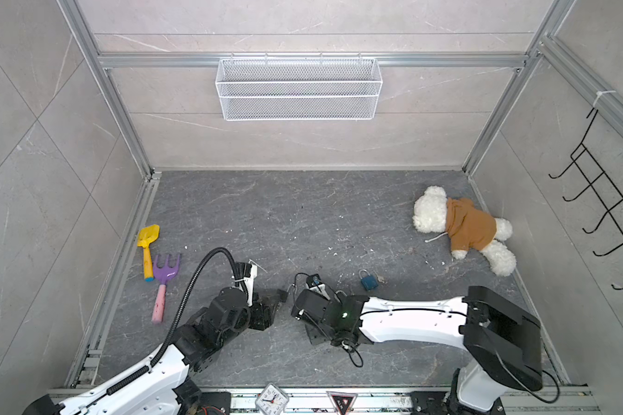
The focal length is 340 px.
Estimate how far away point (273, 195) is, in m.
1.160
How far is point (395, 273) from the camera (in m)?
0.975
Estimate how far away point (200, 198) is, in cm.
115.3
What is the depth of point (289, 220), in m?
1.089
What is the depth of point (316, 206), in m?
1.126
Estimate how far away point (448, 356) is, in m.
0.826
